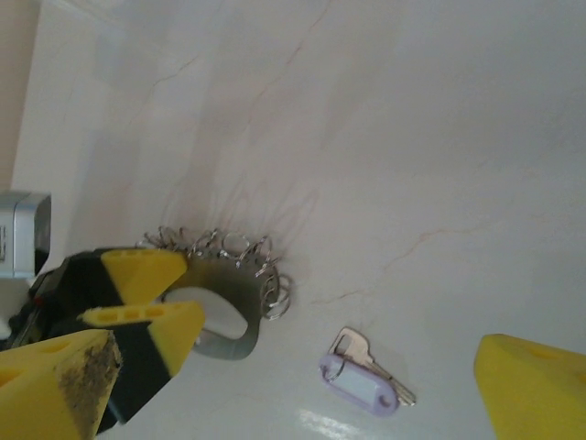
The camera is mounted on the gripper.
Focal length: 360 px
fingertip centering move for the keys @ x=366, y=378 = Right 40 millimeters, down 94 millimeters
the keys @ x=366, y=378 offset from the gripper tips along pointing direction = 69 millimeters
